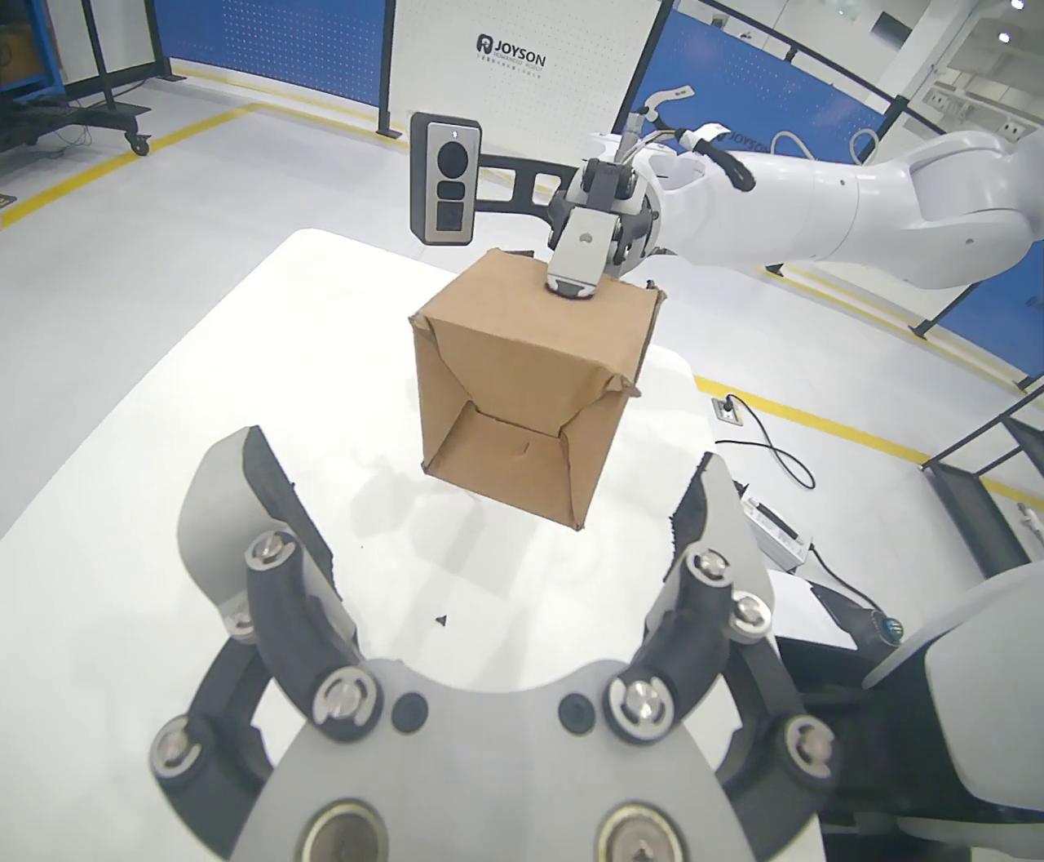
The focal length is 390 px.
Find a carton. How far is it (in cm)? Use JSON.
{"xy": [522, 384], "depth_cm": 13.7}
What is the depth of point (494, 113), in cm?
239.2
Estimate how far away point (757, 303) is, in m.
2.407
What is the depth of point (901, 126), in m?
2.053
